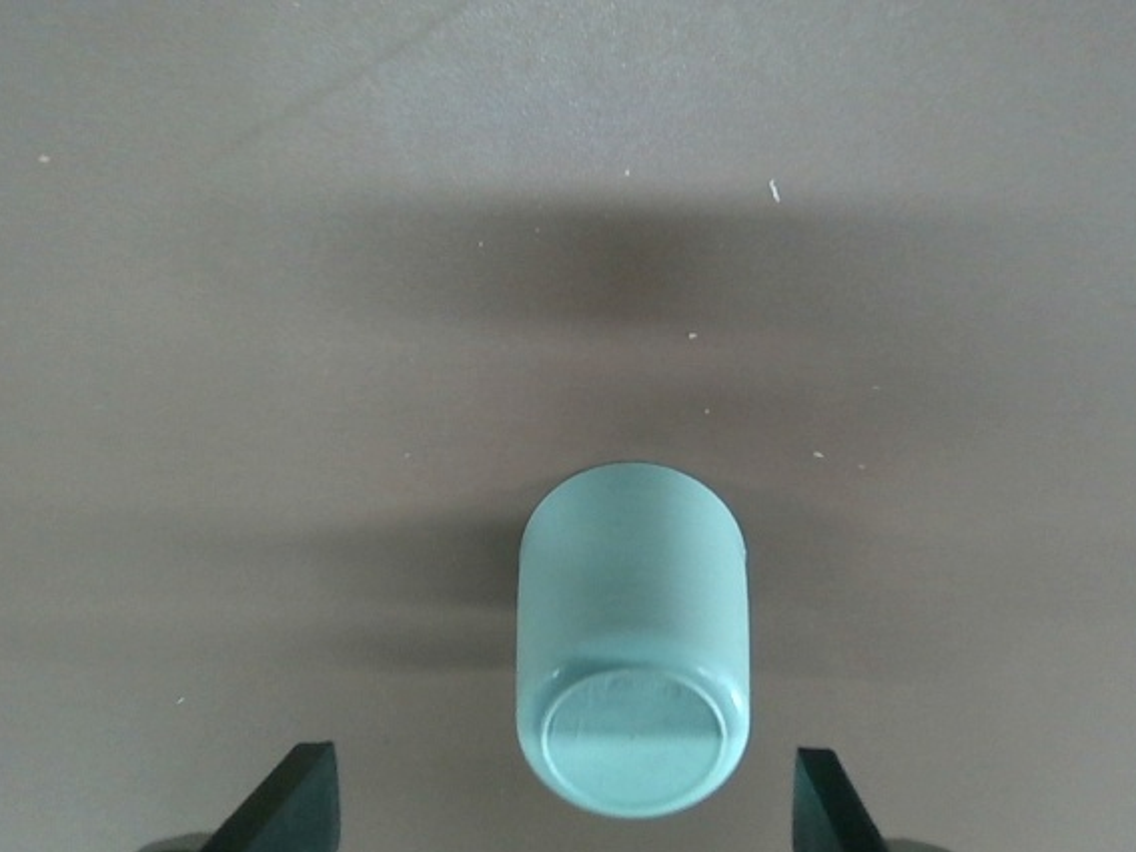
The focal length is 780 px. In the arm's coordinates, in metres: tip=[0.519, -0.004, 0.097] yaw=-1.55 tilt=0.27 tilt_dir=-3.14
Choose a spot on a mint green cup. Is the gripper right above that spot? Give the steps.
Mint green cup: pixel (634, 630)
Where the gripper would land: (578, 719)
Error right in the picture ~ 0.013 m
Error up in the picture ~ 0.020 m
Picture right, in the arm's axes = (cos(yaw), sin(yaw)) = (cos(-1.55), sin(-1.55)) = (0.021, -1.000)
Picture up, in the arm's axes = (-sin(yaw), cos(yaw)) = (1.000, 0.021)
Move = error right * picture right + error up * picture up = 0.013 * (0.021, -1.000) + 0.020 * (1.000, 0.021) = (0.020, -0.013) m
New position = tip + move = (0.519, -0.004) + (0.020, -0.013) = (0.539, -0.017) m
Length of the move = sqrt(0.020**2 + (-0.013)**2) = 0.024 m
Lined up (within 0.02 m)? 0.024 >= 0.02, so no
